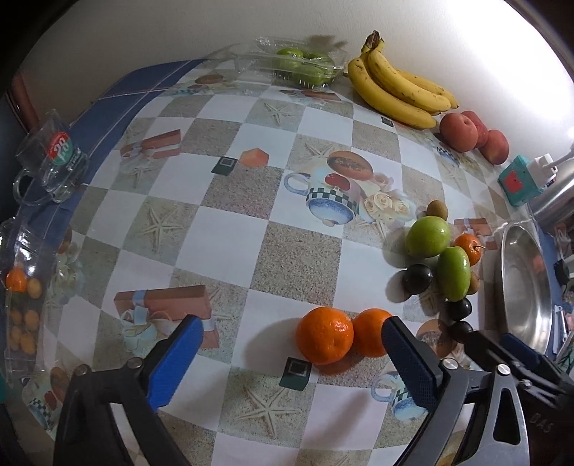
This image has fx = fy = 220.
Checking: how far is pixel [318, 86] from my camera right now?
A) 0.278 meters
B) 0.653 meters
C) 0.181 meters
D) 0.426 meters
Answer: A) 0.278 meters
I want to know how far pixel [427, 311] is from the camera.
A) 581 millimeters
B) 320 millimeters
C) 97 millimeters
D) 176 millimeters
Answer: D) 176 millimeters
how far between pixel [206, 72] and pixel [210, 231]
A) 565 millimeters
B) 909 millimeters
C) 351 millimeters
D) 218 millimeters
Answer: C) 351 millimeters
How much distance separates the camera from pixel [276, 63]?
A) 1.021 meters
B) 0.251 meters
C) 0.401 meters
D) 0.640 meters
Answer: B) 0.251 meters
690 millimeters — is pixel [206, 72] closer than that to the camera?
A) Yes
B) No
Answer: A) Yes
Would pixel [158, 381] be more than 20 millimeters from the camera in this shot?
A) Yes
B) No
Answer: A) Yes
